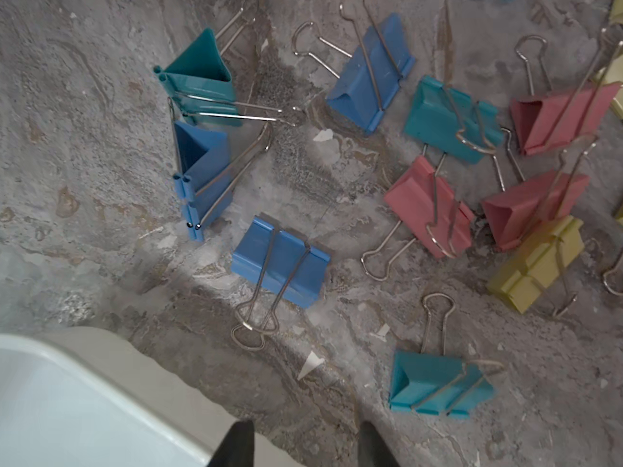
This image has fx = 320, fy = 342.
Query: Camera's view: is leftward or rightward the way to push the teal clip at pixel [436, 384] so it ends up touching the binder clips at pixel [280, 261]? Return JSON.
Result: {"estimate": "leftward"}
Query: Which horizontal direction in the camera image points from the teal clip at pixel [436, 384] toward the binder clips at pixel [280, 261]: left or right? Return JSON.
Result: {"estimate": "left"}
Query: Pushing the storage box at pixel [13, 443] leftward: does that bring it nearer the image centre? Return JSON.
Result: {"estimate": "no"}
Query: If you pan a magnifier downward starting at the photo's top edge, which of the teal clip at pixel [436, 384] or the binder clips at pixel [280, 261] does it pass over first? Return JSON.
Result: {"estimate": "the binder clips"}
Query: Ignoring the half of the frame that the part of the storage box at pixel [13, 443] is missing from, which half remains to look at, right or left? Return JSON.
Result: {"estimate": "left"}
